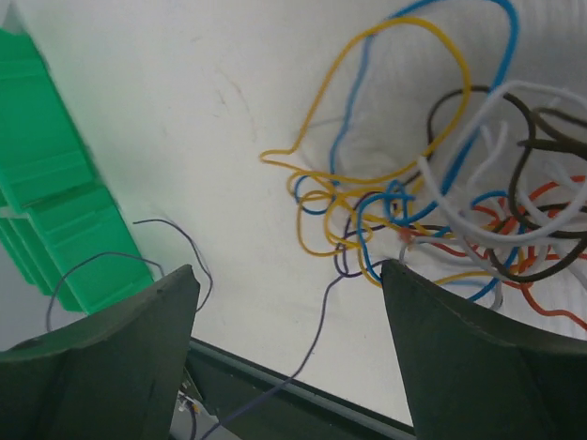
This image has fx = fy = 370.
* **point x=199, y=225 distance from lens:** 0.302 m
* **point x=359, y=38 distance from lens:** 0.148 m
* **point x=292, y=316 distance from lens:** 0.273 m
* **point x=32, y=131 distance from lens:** 0.342 m
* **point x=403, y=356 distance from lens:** 0.123 m
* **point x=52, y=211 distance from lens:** 0.349 m
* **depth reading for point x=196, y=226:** 0.305 m
